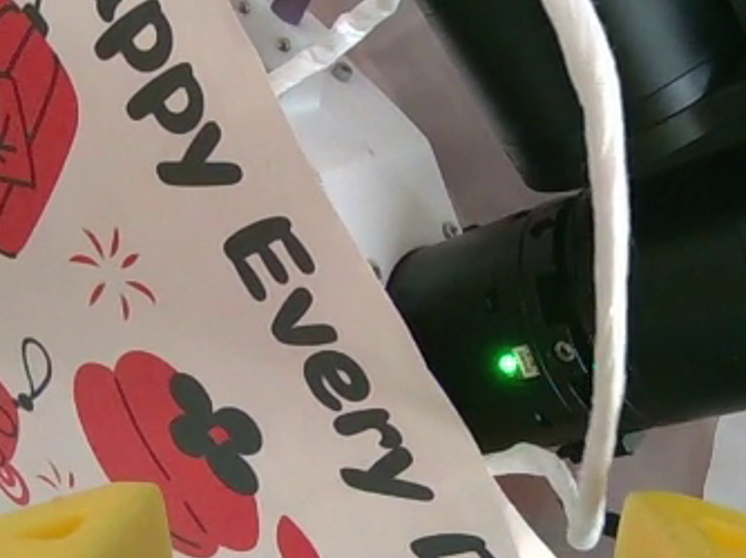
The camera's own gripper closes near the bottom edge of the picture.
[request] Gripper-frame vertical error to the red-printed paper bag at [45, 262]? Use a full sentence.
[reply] In the gripper frame, the vertical correction needed to align with the red-printed paper bag at [45, 262] is 0.8 in down.
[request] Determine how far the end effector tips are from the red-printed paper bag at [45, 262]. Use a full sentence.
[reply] Measured from the fingertips, the red-printed paper bag at [45, 262] is 4.8 in away.
